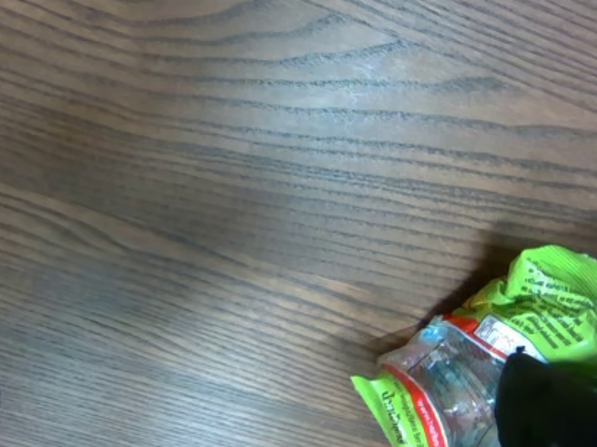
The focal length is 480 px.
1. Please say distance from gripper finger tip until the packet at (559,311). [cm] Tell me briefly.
19.0 centimeters from the fingertips.
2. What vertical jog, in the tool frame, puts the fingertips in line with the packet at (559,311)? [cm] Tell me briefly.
Move 6.3 centimeters down.
